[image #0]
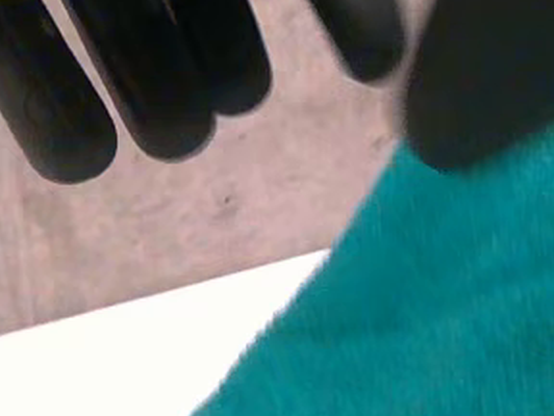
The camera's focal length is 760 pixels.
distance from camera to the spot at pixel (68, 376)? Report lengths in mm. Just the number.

592

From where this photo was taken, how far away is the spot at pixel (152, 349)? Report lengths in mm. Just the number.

628

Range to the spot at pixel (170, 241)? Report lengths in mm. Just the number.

755

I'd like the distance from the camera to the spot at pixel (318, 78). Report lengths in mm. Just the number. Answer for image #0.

817

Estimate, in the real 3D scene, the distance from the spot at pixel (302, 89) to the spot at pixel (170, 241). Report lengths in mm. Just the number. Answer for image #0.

216

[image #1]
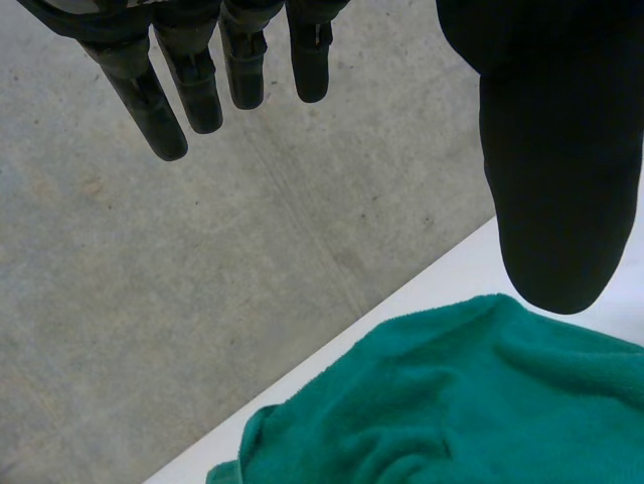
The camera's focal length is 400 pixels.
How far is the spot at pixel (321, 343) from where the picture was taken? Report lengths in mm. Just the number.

690

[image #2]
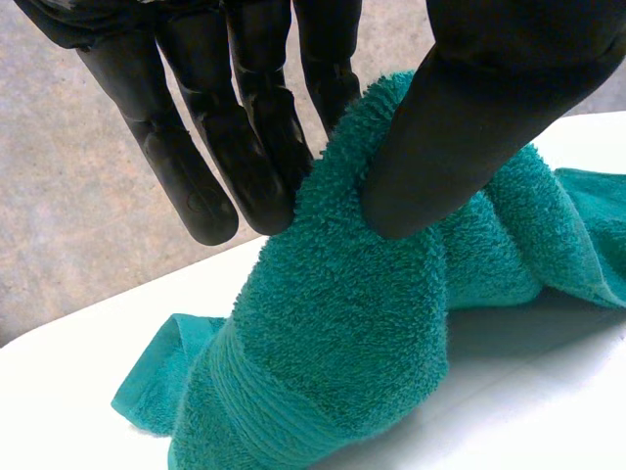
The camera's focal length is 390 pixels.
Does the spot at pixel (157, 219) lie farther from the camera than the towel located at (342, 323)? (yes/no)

yes

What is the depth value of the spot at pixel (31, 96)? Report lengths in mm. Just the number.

571

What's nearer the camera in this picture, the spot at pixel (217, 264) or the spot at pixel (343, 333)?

spot at pixel (343, 333)

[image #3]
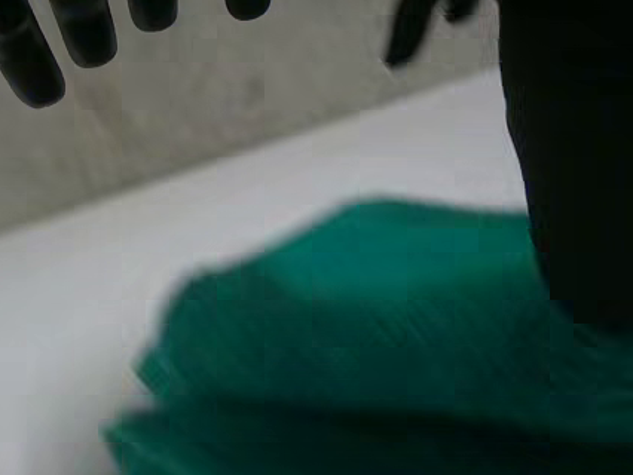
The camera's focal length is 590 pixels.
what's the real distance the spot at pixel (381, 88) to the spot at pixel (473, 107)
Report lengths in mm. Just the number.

138

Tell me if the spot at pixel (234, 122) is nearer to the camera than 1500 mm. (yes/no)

yes

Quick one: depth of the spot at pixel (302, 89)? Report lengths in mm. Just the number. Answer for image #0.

809

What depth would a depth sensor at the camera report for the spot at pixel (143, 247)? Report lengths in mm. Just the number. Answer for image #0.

742

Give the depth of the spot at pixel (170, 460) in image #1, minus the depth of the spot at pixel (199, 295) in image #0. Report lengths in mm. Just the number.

-130

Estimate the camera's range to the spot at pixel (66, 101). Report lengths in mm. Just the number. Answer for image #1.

558

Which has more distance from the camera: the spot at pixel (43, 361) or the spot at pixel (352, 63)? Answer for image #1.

spot at pixel (352, 63)

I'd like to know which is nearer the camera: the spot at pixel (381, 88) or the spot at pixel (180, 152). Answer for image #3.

spot at pixel (180, 152)

